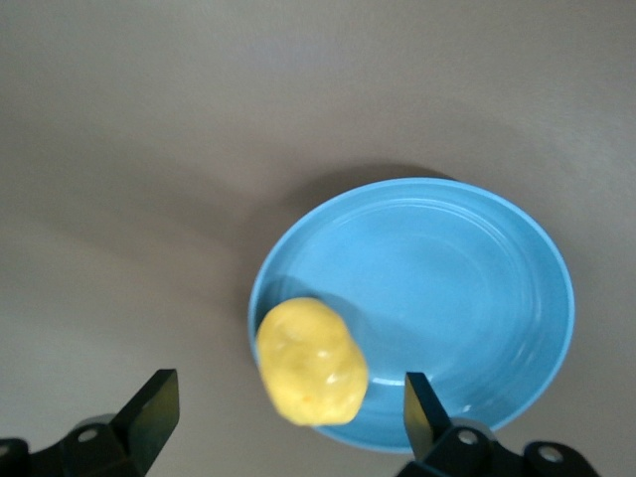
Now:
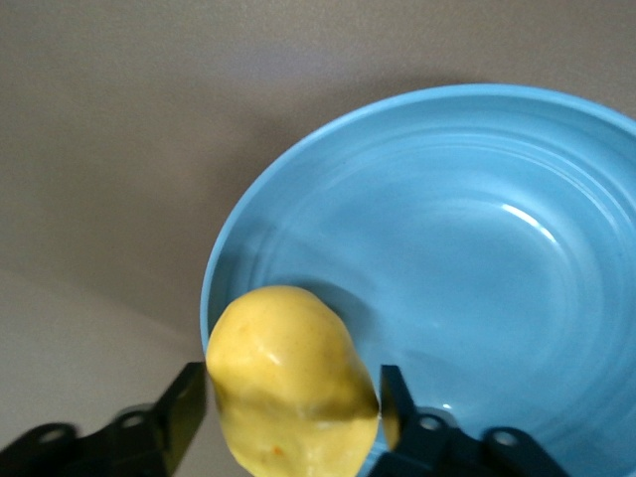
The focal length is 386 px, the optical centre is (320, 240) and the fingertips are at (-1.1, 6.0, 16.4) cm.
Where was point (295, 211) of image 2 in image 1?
[307, 249]
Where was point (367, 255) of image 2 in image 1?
[354, 274]
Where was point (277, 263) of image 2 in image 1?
[296, 282]
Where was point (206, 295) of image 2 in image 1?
[252, 306]
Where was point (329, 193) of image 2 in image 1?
[329, 236]
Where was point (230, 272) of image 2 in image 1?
[266, 290]
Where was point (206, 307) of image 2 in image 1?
[253, 313]
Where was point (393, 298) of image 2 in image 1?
[372, 301]
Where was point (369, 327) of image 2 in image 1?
[358, 320]
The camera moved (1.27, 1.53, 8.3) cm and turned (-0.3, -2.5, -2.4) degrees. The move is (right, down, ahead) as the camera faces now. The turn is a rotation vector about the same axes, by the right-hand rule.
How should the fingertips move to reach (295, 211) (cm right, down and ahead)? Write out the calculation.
In image 1: (307, 249)
Lens distortion: small
With the camera's turn undone = (307, 249) rotated by (0.3, 2.5, 2.4) degrees = (324, 247)
Parallax in y = 247 - 211 = 36 px
Pixels from centre = 247 - 240 = 7 px
Depth = (focal length · move down - pixels from centre · move ahead) / parallax = (386 · 1.53 - 7 · 8.3) / 36 = (590.58 - 58.1) / 36 = 532.48 / 36 = 14.8 cm
Right of the camera = (x - centre x) · depth / focal length = (295 - 320) · 14.8 / 386 = -1.0 cm
Down from the camera = (y - centre y) · depth / focal length = (211 - 240) · 14.8 / 386 = -1.1 cm
Offset = (right, down, depth) - fingertips = (-1.0, -1.1, 14.8) - (-1.1, 6.0, 16.4) = (0.1, -7.1, -1.6) cm
Between the fingers? no
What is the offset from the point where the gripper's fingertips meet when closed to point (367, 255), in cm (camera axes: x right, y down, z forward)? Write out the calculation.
In image 1: (354, 274)
Lens distortion: small
With the camera's turn undone = (354, 274) rotated by (0.3, 2.5, 2.4) degrees = (370, 274)
Parallax in y = 274 - 255 = 19 px
Pixels from centre = 274 - 240 = 34 px
Depth = (focal length · move down - pixels from centre · move ahead) / parallax = (386 · 1.53 - 34 · 8.3) / 19 = (590.58 - 282.2) / 19 = 308.38 / 19 = 16.2 cm
Right of the camera = (x - centre x) · depth / focal length = (367 - 320) · 16.2 / 386 = 2.0 cm
Down from the camera = (y - centre y) · depth / focal length = (255 - 240) · 16.2 / 386 = 0.6 cm
Offset = (right, down, depth) - fingertips = (2.0, 0.6, 16.2) - (-1.1, 6.0, 16.4) = (3.1, -5.4, -0.2) cm
Between the fingers? no
